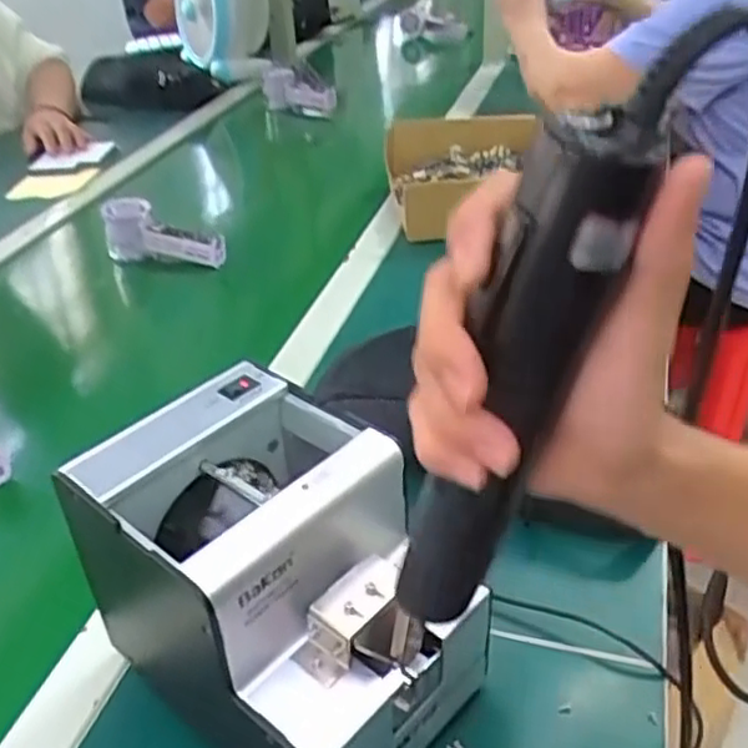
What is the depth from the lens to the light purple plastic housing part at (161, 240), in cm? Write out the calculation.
Opposite edges: (104, 230), (224, 238)
True size across the view ~ 14.0 cm
Apparent size = sqrt((224 - 104)**2 + (238 - 230)**2) = 120 px
Focal length ~ 800 px
Depth = focal length * true size / apparent size = 800 * 14.0 / 120 = 93.3 cm
